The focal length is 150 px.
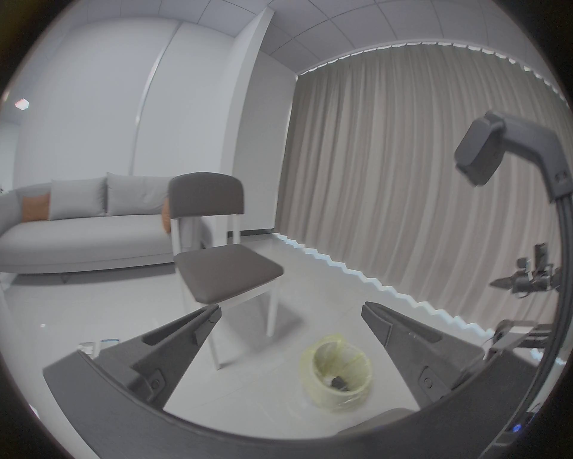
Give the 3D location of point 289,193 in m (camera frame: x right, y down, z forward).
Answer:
(0.032, -0.560, 2.334)

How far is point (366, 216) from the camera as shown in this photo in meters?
1.512

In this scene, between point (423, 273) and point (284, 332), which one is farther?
point (423, 273)

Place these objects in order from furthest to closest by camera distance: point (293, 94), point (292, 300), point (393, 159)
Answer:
1. point (293, 94)
2. point (393, 159)
3. point (292, 300)

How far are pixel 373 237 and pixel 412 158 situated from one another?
34.09 inches

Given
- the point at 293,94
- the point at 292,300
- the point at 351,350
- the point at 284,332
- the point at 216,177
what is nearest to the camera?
the point at 351,350

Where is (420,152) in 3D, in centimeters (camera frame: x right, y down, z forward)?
(122.8, -72.2, 106.5)

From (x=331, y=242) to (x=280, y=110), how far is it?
85.38 inches

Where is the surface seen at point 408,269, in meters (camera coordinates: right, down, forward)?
(1.124, 0.366, 1.199)

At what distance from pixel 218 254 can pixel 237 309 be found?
465 mm

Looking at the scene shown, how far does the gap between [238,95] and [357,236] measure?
5.841 ft

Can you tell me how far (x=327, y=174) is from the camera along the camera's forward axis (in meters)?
1.859

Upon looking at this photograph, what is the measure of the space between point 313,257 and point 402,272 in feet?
3.400

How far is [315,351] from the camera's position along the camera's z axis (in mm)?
463

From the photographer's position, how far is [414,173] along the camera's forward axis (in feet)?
3.653

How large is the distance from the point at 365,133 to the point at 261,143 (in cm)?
140.2

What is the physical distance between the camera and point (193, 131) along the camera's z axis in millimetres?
1382

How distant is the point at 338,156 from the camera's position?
1.694 metres

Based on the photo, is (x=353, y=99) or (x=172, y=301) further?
(x=353, y=99)

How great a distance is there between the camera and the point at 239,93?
1030 mm

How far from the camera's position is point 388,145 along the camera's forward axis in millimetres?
1293

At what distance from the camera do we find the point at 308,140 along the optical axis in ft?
6.591

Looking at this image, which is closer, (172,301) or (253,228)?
(172,301)
